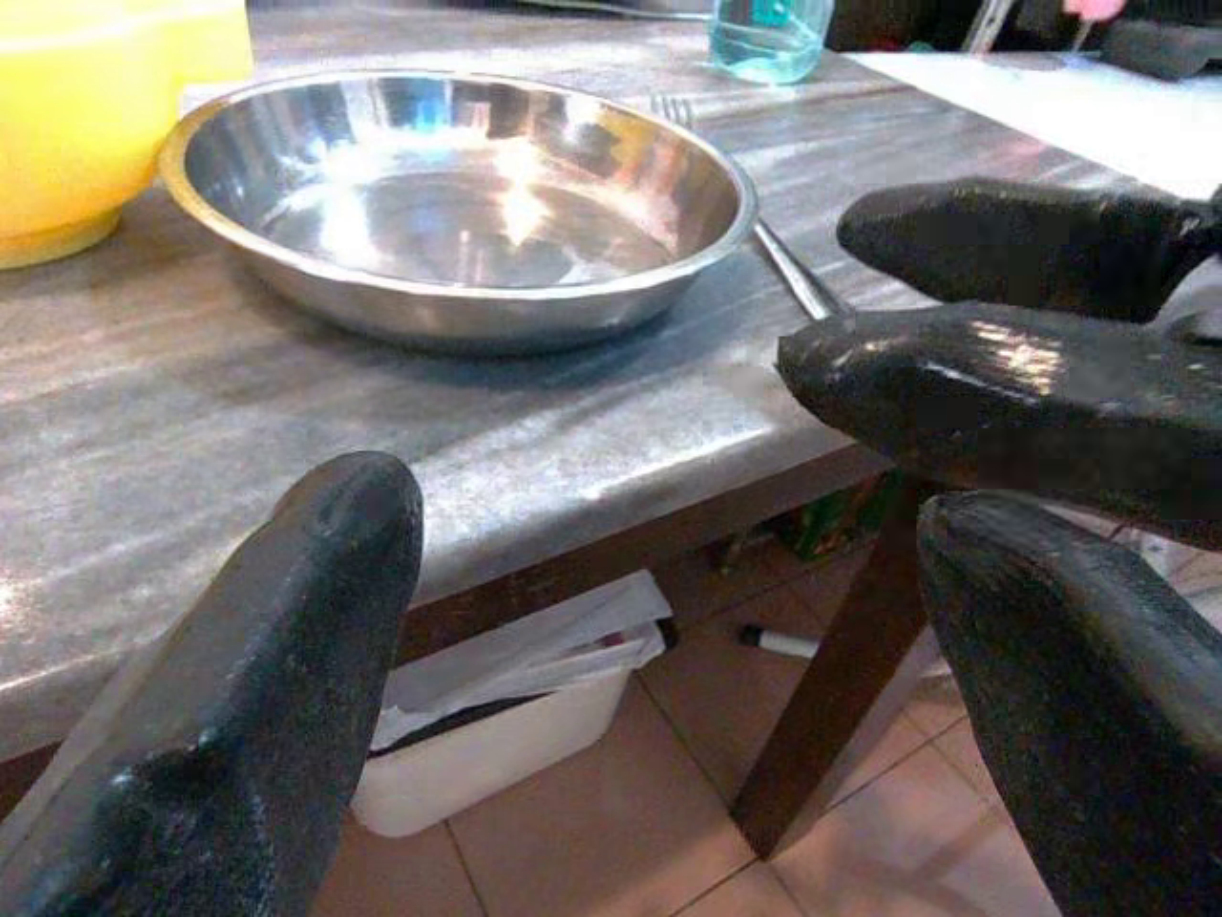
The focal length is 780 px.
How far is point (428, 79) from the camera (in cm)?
26.7
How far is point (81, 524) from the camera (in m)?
0.147
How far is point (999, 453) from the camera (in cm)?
11.7
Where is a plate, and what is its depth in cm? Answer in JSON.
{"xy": [457, 201], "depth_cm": 25.9}
